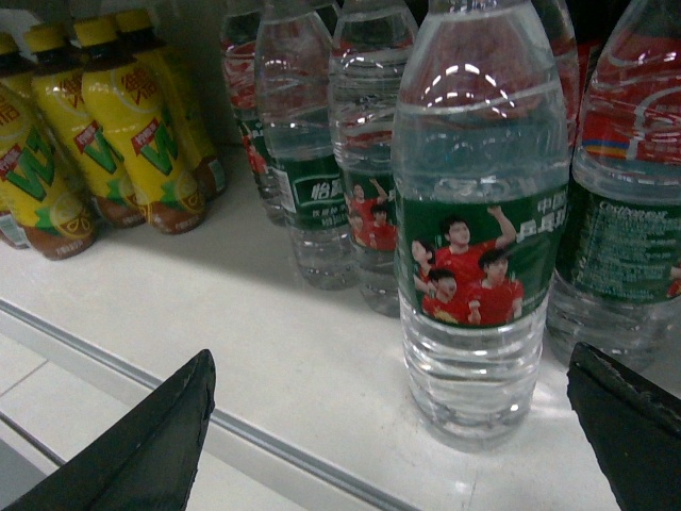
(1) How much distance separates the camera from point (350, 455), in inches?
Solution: About 9.1 in
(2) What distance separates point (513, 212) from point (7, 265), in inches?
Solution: About 21.1 in
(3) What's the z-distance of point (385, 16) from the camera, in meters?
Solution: About 0.204 m
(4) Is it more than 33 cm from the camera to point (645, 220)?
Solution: No
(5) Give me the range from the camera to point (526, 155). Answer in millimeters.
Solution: About 125 mm
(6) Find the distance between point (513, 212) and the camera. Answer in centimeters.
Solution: About 13.0 cm
